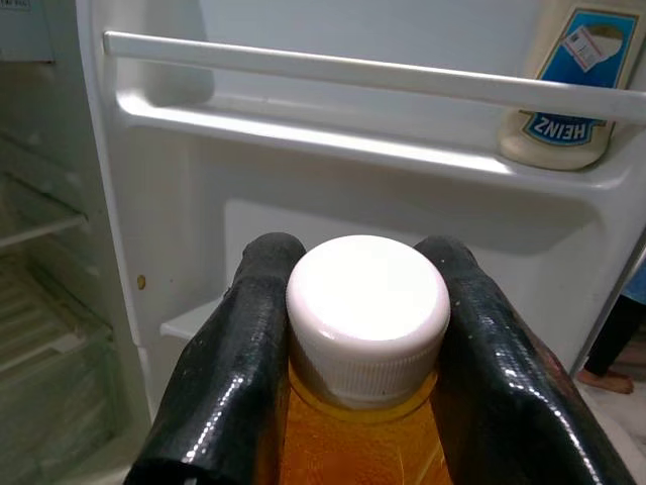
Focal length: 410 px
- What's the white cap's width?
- 2.5 centimetres
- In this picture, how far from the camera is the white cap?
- 6.6 centimetres
